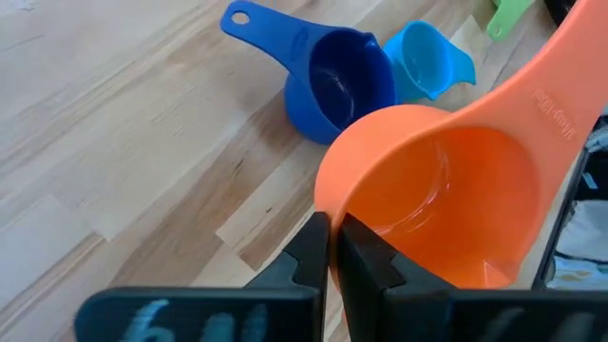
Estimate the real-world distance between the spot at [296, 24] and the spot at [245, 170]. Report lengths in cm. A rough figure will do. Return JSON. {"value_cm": 11}
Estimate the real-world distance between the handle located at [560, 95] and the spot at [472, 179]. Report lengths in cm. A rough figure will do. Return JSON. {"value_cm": 4}
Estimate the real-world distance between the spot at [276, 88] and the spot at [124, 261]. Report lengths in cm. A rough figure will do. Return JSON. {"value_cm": 17}
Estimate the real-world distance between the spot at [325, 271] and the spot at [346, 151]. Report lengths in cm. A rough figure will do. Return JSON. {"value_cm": 5}
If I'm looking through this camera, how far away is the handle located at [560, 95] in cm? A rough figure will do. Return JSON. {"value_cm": 9}
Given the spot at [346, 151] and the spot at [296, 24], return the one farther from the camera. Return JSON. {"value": "spot at [296, 24]"}
